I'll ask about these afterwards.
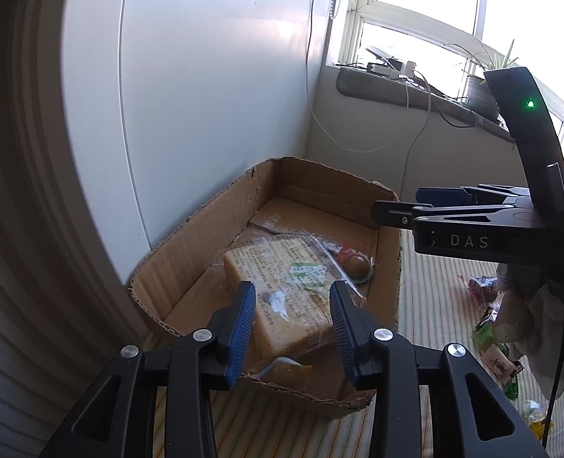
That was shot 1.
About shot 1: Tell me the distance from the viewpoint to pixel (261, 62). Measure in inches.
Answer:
10.0
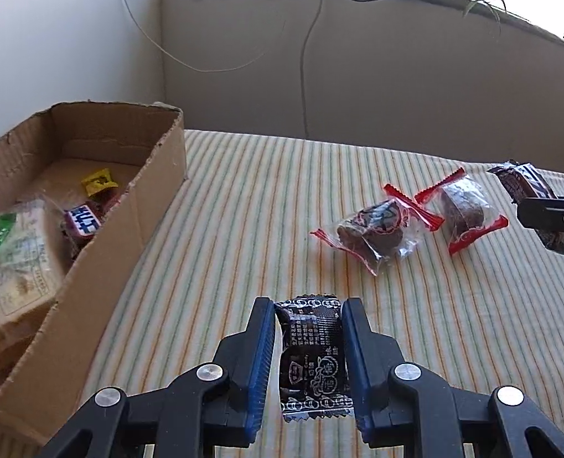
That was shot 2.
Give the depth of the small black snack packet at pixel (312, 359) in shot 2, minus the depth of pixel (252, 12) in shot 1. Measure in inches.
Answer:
-2.9
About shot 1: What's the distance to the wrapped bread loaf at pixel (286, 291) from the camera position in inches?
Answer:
7.2
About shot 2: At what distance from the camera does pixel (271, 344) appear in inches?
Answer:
4.1
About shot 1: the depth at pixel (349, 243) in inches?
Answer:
11.5
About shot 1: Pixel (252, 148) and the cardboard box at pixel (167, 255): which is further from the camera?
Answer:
pixel (252, 148)
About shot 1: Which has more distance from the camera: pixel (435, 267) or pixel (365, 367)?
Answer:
pixel (435, 267)
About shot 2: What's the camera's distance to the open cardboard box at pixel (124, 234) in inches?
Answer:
7.4
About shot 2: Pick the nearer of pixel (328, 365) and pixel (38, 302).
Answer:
pixel (328, 365)
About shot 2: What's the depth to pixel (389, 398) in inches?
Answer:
2.8
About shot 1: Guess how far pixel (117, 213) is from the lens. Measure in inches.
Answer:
4.9
